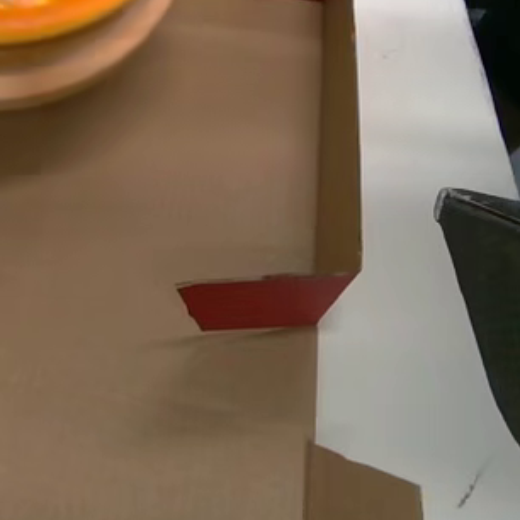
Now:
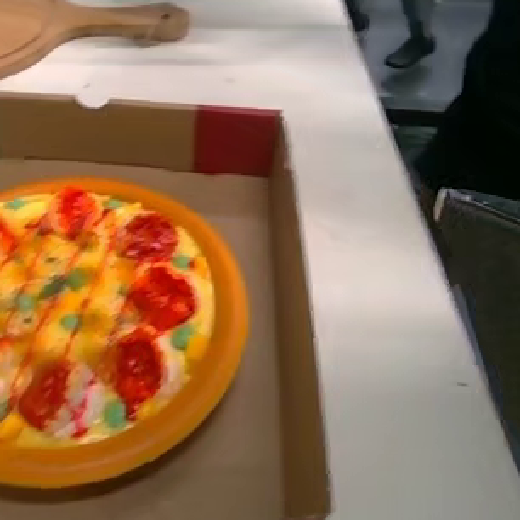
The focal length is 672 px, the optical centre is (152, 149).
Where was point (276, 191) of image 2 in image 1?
[331, 11]
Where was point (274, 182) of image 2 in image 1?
[330, 4]
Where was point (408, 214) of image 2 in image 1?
[464, 46]
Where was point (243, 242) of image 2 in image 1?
[294, 58]
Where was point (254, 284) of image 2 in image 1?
[301, 96]
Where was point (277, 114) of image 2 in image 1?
out of view
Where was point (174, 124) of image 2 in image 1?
out of view
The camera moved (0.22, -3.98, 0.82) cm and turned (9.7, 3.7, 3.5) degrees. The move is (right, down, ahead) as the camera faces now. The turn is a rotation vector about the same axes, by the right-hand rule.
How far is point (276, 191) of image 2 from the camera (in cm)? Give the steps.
Match in image 1: (331, 11)
Lens distortion: small
Corrected for the turn = (331, 11) rotated by (-9.7, -3.7, -3.5) degrees = (277, 119)
Disparity in y = 119 - 191 = -72 px
Pixels from centre = 119 - 149 = -30 px
Depth = (focal length · move down - pixels from centre · move ahead) / disparity = (672 · (-3.98) - (-30) · 0.82) / (-72) = (-2674.56 - (-24.6)) / (-72) = -2649.96 / (-72) = 36.8 cm
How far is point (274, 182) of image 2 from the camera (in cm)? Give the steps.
Match in image 1: (330, 4)
Lens distortion: small
Corrected for the turn = (330, 4) rotated by (-9.7, -3.7, -3.5) degrees = (275, 112)
Disparity in y = 112 - 182 = -70 px
Pixels from centre = 112 - 149 = -37 px
Depth = (focal length · move down - pixels from centre · move ahead) / disparity = (672 · (-3.98) - (-37) · 0.82) / (-70) = (-2674.56 - (-30.34)) / (-70) = -2644.22 / (-70) = 37.8 cm
